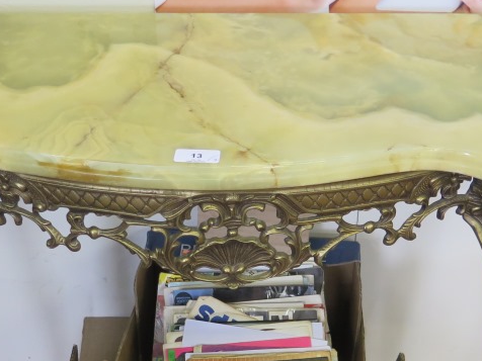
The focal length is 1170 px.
Depth estimate for the ornate scrollwork @ (227, 220), please. A rough figure will do. About 1088 mm.
Along the viewing direction, how far away is the spot at (116, 44)? A rough figure will do. About 1217 mm.
I want to know how far the stack of magazine @ (242, 348) is from the ornate scrollwork @ (227, 220). A rough figure will do. About 224 mm.
How far is the green marble table top from me, looking through this camera? A rough figure will do. About 1129 mm.
depth of the stack of magazine
A rough figure will do. About 1269 mm.
